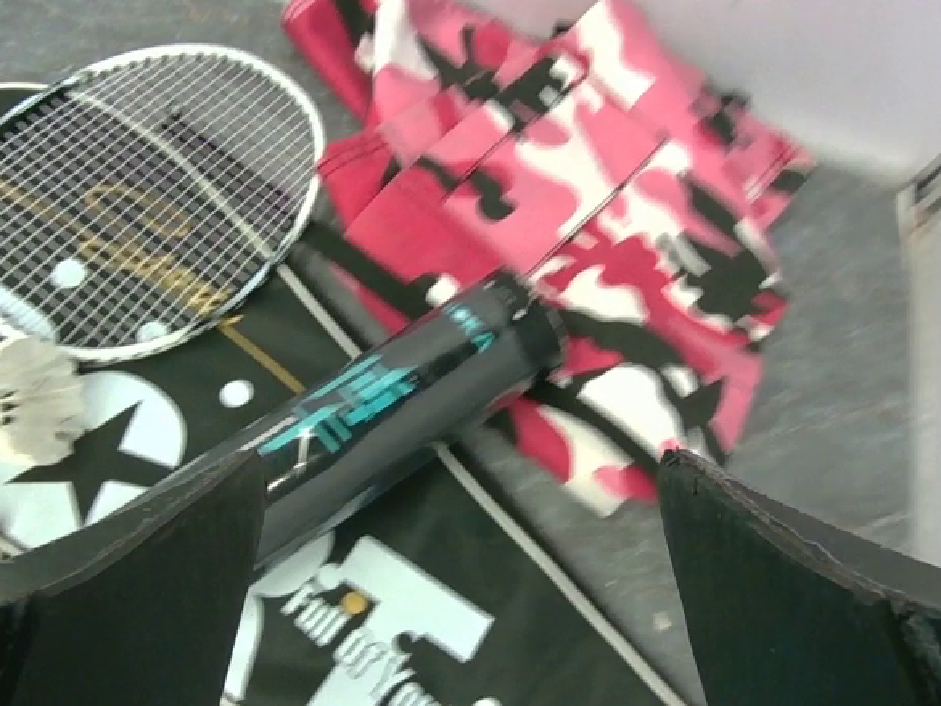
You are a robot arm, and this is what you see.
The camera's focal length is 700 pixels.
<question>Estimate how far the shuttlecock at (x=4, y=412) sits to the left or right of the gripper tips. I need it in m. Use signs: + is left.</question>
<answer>0.224</answer>
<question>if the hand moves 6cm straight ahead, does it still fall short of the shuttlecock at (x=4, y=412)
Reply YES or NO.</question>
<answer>YES.</answer>
